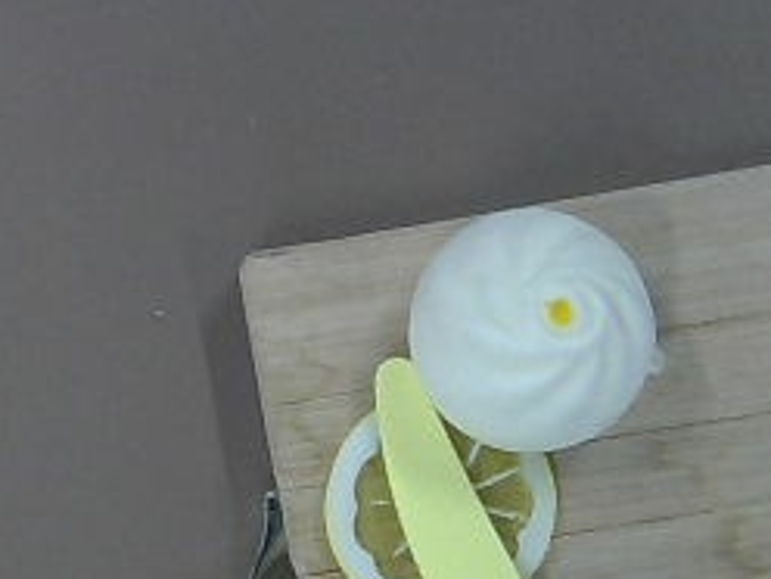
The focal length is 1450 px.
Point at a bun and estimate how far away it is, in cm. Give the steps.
Pixel: (536, 322)
Edge pixels: (446, 244), (619, 418)
Span in pixels = √((619 − 446)² + (418 − 244)²) = 245 px
Real span ≈ 5.8 cm
Depth = focal length × real span ÷ span in pixels = 1450 × 5.8 ÷ 245 = 34.3 cm
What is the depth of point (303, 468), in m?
0.370
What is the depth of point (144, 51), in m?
0.397
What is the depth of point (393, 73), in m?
0.394
